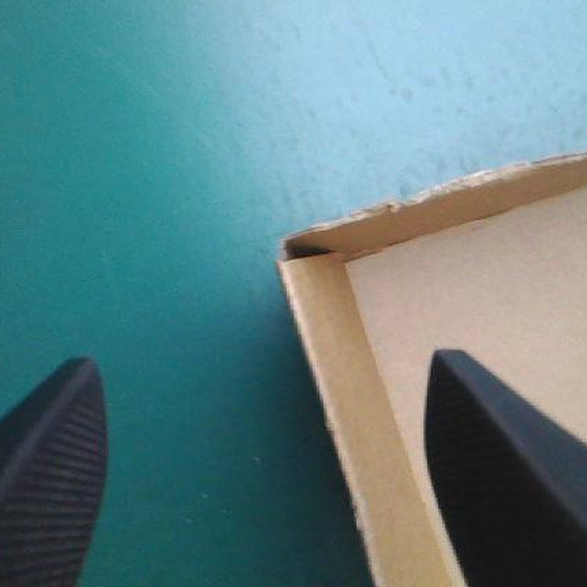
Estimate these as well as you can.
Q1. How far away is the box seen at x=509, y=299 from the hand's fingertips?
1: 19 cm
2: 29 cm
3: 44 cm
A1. 1

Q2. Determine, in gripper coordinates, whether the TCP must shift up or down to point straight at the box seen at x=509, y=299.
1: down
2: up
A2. 1

